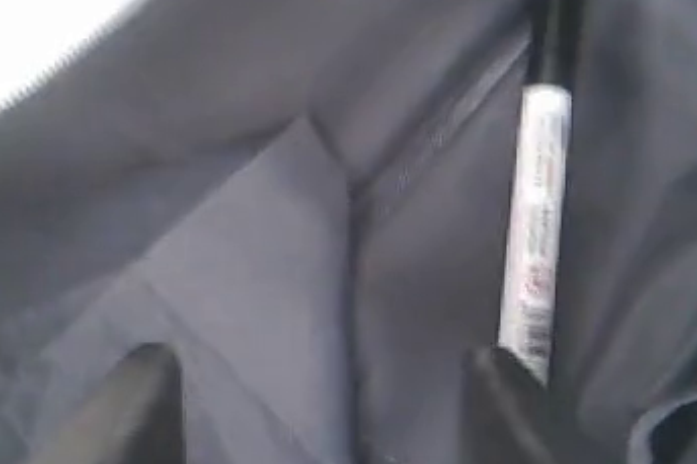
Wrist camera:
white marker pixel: x=537, y=207
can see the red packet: no
